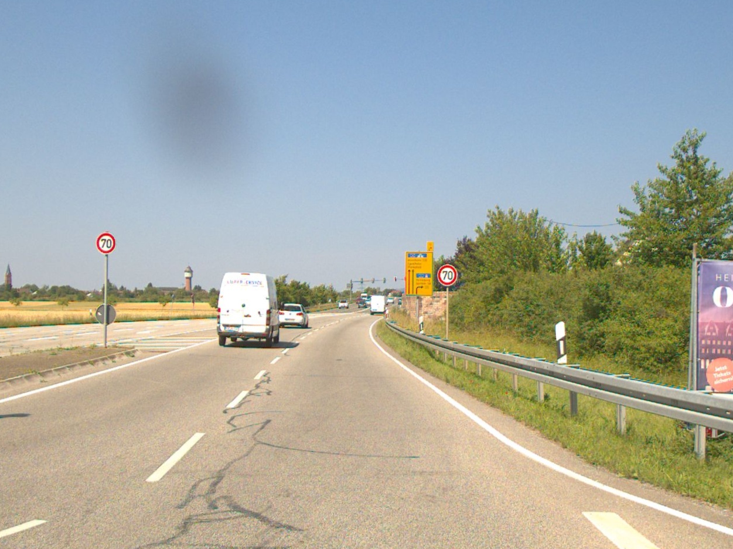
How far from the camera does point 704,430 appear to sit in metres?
10.7

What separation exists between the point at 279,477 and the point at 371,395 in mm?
8129

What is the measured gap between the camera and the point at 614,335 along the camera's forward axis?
1029 inches

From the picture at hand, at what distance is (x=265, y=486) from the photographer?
798cm

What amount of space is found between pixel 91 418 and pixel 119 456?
3303mm

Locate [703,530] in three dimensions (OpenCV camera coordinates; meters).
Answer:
(2.40, 1.73, 6.68)

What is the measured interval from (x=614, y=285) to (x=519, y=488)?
21256 mm

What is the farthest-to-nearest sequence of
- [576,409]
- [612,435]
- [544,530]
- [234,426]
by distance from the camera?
[576,409] > [234,426] > [612,435] > [544,530]

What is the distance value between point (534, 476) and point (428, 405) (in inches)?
254

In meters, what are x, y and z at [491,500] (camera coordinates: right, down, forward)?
(1.02, 1.76, 7.69)

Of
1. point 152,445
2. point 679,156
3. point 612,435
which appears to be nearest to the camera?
point 152,445

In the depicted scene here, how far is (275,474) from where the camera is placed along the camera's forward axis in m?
8.59

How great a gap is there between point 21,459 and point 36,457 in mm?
147

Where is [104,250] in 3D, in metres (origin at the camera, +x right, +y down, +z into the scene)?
(-7.69, -0.67, 27.81)

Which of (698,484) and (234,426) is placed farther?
(234,426)

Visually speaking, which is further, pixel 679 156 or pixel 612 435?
pixel 679 156

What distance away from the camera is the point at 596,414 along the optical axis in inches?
539

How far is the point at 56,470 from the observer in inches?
339

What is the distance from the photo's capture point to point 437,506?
23.9 feet

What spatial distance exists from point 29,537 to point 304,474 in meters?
2.95

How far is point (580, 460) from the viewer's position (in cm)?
959

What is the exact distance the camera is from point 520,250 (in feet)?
153

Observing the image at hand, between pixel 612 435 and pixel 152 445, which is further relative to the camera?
pixel 612 435
